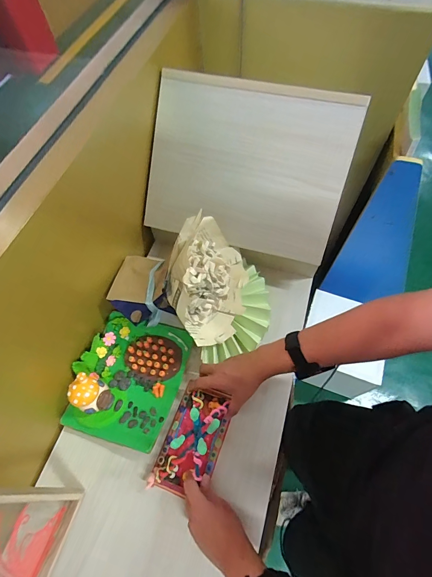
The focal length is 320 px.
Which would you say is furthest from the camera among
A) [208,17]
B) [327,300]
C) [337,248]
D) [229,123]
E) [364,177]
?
[327,300]

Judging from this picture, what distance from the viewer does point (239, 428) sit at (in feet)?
1.991

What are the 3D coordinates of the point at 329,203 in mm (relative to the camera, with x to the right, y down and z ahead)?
(225, -168, 623)

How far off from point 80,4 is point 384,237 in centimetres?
122.5

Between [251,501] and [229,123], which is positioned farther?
[229,123]

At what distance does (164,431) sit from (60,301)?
32.5 centimetres

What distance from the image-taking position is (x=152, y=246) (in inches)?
31.14

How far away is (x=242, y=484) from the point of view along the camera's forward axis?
0.553 metres

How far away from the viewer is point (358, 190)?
0.967m

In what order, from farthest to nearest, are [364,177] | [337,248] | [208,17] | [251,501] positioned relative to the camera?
[337,248] > [364,177] > [208,17] > [251,501]

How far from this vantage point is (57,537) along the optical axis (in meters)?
0.524

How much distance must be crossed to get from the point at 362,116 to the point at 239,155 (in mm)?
232

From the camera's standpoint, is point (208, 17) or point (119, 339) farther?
point (208, 17)

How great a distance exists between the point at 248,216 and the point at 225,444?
45.3 cm

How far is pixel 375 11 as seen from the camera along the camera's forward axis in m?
0.620

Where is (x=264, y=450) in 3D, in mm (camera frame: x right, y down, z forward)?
(89, 297, 577)

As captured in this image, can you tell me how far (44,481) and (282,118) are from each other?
79.9 cm

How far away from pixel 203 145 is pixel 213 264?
0.264 m

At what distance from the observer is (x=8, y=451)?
559 millimetres

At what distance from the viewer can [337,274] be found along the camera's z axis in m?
1.211

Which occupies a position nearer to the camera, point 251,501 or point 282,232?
point 251,501

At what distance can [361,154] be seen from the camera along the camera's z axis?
882 millimetres

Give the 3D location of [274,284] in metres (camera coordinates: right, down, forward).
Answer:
(0.138, -0.010, 0.740)
